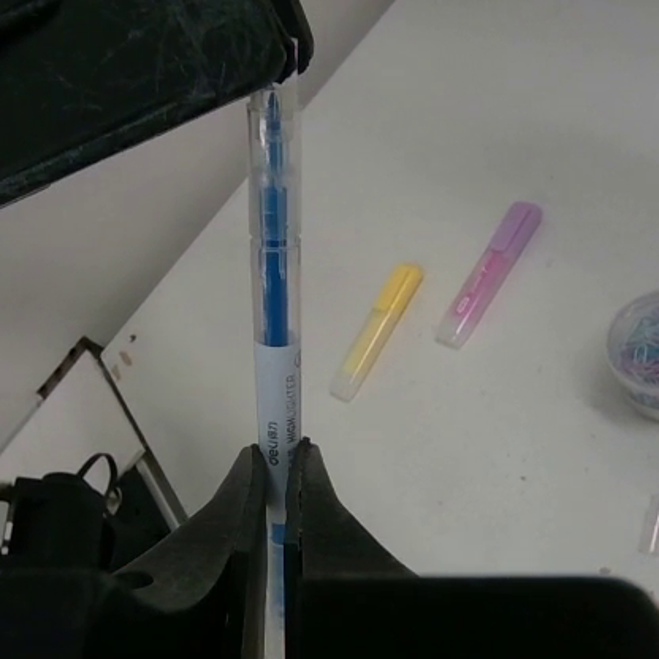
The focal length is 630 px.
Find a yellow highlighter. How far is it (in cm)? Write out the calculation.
Position in the image: (396, 293)
Edge pixels: (337, 396), (413, 264)
Size in the image = √((413 − 337)² + (396 − 264)²) = 152 px
True size ≈ 11.9 cm
Depth = focal length × true size / size in the image = 630 × 11.9 / 152 = 49.3 cm
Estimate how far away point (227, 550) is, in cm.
8.5
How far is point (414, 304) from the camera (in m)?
0.488
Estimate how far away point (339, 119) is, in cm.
63.5
